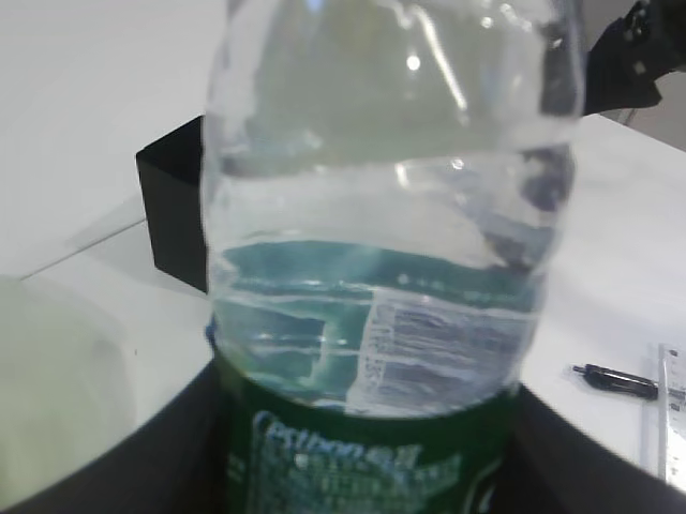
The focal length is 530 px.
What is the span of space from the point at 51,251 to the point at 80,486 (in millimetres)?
391

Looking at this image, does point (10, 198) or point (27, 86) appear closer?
point (10, 198)

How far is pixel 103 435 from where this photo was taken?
1.014 ft

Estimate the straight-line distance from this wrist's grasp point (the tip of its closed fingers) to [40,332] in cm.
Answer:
25.6

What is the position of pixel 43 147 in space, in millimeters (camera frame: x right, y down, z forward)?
(-281, -87, 497)

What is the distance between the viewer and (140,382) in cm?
33.7

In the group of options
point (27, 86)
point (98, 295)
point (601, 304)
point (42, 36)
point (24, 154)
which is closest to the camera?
point (98, 295)

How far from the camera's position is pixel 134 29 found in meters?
0.698

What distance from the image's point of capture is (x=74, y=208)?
445mm

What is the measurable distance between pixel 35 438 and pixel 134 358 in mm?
72

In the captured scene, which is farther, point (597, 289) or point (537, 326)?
point (597, 289)

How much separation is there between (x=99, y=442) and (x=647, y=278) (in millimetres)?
445

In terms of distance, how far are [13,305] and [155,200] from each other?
10.2 cm

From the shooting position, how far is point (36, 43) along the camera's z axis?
0.639m

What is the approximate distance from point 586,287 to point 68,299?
1.335 ft

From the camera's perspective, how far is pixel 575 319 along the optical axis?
0.420 m

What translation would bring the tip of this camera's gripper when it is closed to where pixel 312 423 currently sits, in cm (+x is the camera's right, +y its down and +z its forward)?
(-0.6, -0.9, -5.5)

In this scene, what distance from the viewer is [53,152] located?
1.619ft

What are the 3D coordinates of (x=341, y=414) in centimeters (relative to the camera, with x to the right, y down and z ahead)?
(0.0, 2.1, 6.4)

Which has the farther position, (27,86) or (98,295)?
(27,86)

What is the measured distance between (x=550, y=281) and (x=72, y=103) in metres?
0.503

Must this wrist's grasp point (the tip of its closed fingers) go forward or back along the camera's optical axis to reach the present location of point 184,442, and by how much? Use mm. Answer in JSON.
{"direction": "back", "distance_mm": 42}

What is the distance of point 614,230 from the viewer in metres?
0.510

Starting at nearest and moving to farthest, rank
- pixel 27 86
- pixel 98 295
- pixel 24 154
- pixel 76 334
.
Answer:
pixel 76 334, pixel 98 295, pixel 24 154, pixel 27 86

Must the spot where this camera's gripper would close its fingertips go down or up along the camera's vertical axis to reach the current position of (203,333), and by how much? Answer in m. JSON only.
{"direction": "down", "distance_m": 0.034}

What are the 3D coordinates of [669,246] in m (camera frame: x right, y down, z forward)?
(0.307, 0.006, 0.503)

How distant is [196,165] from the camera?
0.379 meters
